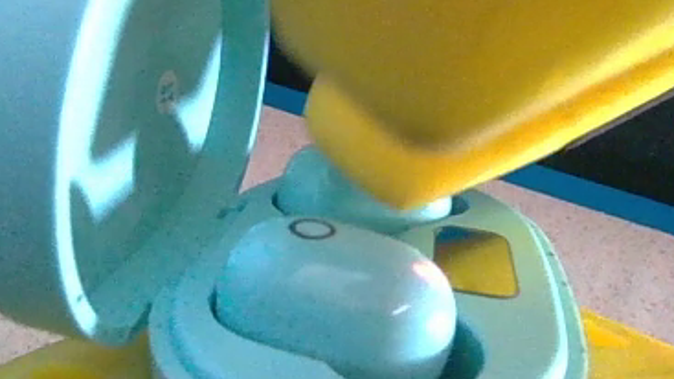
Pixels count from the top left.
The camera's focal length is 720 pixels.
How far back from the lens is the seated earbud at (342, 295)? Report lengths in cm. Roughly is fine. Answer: About 6cm from the camera.
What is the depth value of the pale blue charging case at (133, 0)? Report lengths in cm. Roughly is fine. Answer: Roughly 7cm from the viewpoint.
